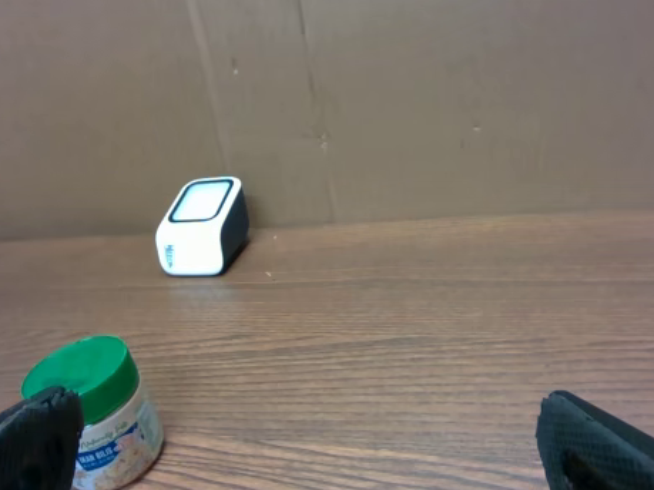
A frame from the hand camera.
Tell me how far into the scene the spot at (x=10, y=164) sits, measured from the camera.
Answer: About 76.9 centimetres.
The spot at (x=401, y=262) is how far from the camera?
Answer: About 52.9 centimetres.
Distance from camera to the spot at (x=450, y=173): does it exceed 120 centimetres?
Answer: No.
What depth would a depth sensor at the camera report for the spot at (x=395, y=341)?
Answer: About 40.4 centimetres.
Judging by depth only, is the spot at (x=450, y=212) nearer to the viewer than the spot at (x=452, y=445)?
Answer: No.
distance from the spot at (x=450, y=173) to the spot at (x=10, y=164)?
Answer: About 71.9 centimetres.
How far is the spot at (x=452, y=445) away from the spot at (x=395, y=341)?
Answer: About 11.5 centimetres.
